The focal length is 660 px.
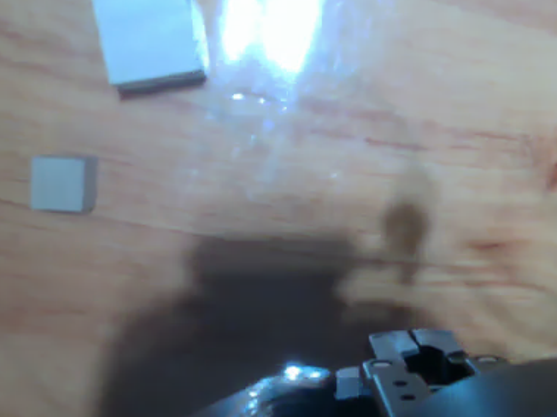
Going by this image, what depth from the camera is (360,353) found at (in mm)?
435

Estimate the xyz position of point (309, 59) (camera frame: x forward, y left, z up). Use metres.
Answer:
(0.409, -0.019, 0.092)

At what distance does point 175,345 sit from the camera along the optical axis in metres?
0.43

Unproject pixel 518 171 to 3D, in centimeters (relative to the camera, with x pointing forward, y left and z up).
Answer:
(42.4, -15.4, 2.4)

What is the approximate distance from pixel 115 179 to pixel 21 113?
6.8 cm

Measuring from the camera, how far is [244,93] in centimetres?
41.0

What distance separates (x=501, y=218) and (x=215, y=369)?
20.9cm

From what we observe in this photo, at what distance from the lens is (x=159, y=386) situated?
1.416ft

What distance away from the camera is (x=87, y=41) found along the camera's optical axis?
0.40 m

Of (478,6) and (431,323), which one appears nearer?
(478,6)

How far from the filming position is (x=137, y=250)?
0.42 metres

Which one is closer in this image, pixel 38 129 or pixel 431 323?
pixel 38 129

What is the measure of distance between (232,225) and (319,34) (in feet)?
0.43

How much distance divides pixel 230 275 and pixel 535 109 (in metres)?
0.22

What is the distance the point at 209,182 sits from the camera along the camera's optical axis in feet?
1.37

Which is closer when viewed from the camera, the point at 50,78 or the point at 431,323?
the point at 50,78

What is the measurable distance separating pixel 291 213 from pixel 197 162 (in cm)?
6.7

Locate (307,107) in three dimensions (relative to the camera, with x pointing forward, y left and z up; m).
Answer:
(0.413, -0.018, 0.063)

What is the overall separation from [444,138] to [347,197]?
2.83 inches

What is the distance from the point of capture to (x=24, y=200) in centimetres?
41.3

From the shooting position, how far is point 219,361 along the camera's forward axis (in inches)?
16.98
